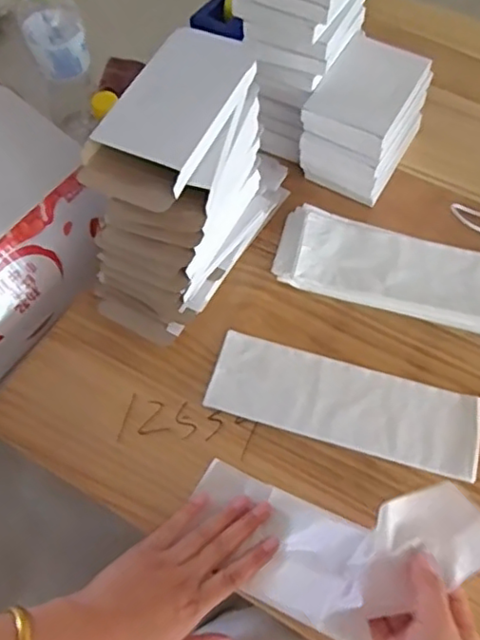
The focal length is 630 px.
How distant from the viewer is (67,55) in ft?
2.174

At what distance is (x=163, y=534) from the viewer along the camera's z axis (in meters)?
0.527

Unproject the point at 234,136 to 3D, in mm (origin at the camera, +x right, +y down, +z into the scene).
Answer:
(-5, -162, 545)

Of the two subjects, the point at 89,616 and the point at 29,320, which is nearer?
the point at 89,616

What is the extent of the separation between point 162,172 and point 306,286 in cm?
21.1

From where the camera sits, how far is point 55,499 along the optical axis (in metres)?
1.036

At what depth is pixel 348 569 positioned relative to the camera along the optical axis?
482mm

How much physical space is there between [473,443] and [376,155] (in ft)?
0.932

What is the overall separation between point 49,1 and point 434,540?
0.655 meters

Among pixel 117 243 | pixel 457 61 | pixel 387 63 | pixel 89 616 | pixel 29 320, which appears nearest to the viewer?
pixel 89 616

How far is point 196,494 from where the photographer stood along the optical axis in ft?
1.803

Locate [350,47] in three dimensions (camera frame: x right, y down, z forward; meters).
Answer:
(0.113, -0.279, 0.628)

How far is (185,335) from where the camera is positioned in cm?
61.4

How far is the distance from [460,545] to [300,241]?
32.0 centimetres

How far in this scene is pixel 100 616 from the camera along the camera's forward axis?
45.3 centimetres

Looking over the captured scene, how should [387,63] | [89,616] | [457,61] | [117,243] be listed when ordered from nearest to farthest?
[89,616] < [117,243] < [387,63] < [457,61]

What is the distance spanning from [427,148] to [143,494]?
48.6cm

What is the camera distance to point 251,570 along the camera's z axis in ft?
1.683

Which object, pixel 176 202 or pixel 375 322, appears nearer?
pixel 176 202

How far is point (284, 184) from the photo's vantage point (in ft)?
2.292

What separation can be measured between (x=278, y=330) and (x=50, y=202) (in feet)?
0.912

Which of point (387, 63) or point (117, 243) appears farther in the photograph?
point (387, 63)

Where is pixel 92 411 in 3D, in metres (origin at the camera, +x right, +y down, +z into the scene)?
(-0.137, 0.085, 0.590)
